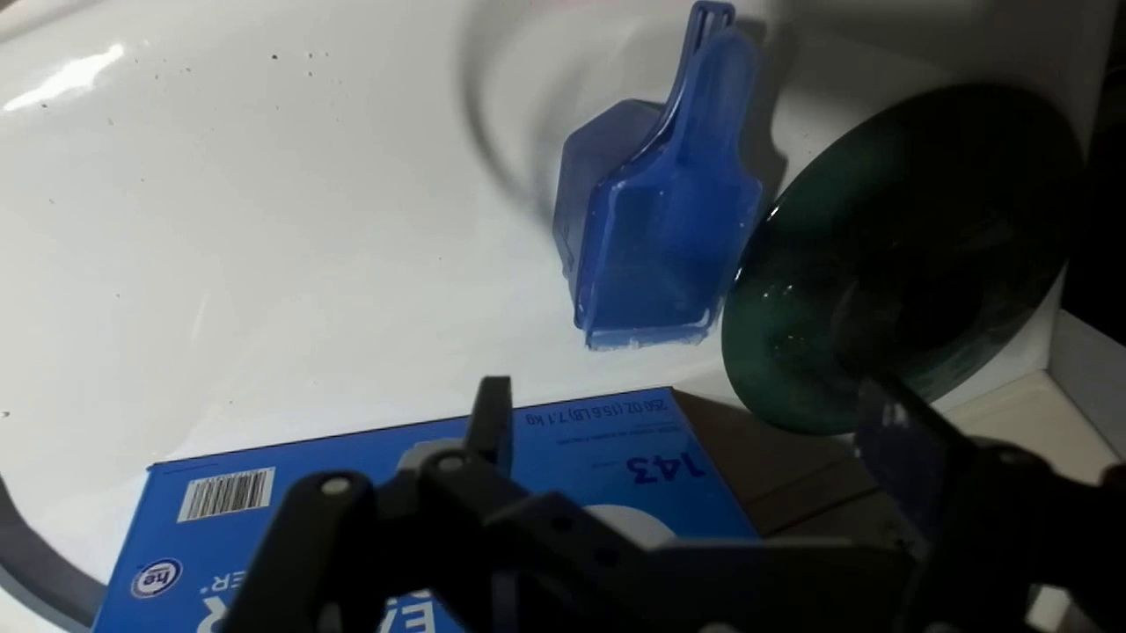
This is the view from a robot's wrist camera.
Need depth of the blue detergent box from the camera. 0.347m
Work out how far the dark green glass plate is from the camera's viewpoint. 0.370m
